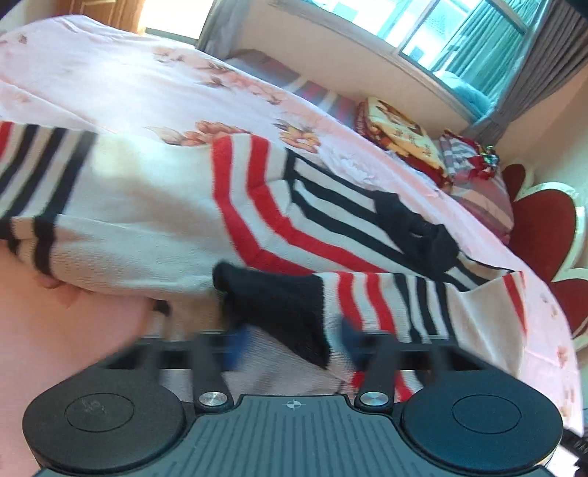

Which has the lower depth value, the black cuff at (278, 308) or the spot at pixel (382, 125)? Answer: the black cuff at (278, 308)
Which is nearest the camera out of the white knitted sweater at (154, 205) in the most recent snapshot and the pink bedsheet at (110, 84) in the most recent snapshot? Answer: the white knitted sweater
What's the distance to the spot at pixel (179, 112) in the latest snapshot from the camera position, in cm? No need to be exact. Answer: 27 cm
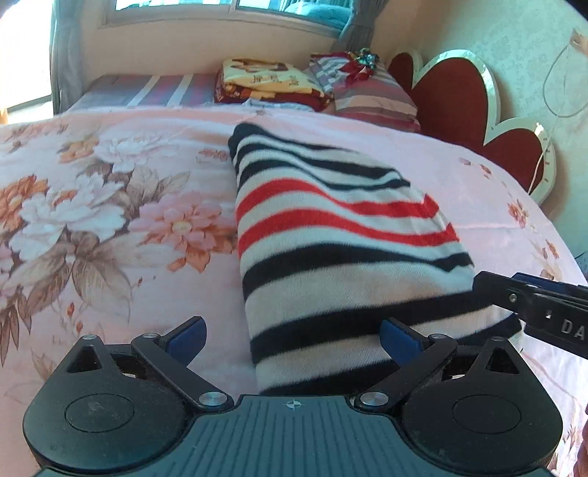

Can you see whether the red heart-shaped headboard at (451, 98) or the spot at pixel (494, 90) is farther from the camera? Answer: the red heart-shaped headboard at (451, 98)
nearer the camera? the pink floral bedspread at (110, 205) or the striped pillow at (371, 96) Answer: the pink floral bedspread
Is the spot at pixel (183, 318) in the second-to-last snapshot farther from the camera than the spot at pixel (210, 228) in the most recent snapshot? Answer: no
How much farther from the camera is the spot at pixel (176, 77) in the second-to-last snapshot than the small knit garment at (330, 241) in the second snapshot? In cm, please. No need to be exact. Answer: 14 cm
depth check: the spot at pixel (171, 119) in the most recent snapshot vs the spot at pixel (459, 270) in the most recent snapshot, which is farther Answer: the spot at pixel (171, 119) in the most recent snapshot
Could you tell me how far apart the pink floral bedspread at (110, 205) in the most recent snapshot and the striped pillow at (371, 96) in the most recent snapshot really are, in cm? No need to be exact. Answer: 123 cm
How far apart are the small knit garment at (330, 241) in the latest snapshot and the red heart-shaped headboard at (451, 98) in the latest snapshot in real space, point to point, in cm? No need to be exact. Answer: 152 cm
